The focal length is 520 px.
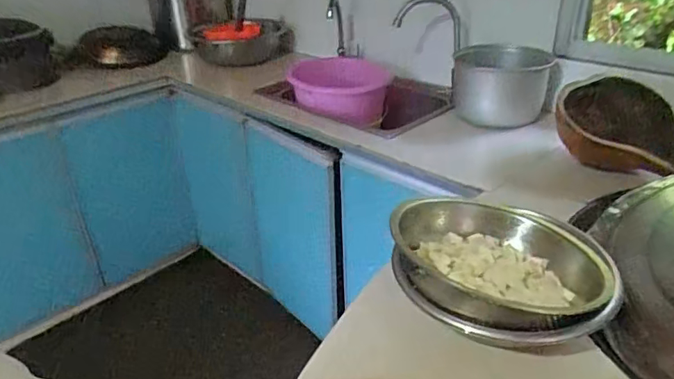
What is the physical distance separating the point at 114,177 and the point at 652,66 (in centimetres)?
152.5

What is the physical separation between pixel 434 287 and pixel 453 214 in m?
0.19

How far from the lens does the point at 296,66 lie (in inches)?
60.23

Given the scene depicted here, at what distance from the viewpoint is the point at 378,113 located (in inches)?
59.34

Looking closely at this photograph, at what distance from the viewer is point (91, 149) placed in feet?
5.18

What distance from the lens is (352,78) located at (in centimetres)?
146.7

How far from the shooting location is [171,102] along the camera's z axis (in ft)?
5.55

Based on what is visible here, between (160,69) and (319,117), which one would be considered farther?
(160,69)

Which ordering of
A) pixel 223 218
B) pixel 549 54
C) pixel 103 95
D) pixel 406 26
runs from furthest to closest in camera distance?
pixel 223 218 → pixel 103 95 → pixel 406 26 → pixel 549 54

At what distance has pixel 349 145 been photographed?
1.24 m

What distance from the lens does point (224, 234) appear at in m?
1.84

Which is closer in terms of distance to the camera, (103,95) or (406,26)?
(406,26)

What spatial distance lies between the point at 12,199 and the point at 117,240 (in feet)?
1.25

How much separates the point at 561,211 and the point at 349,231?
0.66 m

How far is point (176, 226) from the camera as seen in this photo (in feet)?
6.02

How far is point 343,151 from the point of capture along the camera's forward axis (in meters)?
1.25

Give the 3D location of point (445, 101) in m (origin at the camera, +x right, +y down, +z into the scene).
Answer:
(0.293, -0.236, 1.391)

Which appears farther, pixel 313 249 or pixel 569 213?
pixel 313 249

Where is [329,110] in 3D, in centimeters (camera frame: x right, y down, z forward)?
(-2.3, -22.7, 148.4)

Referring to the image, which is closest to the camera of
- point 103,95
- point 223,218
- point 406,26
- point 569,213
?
point 569,213

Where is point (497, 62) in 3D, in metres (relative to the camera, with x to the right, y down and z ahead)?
(0.408, -0.324, 1.311)

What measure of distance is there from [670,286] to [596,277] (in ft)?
0.30

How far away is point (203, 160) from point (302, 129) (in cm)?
49.0
